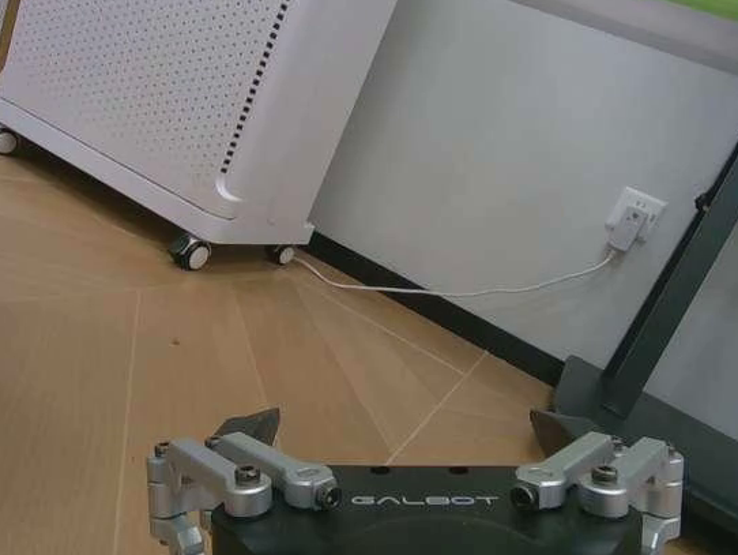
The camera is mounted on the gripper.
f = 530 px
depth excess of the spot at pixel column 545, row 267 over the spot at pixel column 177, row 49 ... 28.2 centimeters
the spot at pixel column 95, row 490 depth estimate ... 37.0 centimeters
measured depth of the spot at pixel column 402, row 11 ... 121.0 centimeters
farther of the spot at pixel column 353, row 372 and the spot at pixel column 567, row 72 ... The spot at pixel column 567, row 72
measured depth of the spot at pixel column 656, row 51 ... 102.7 centimeters
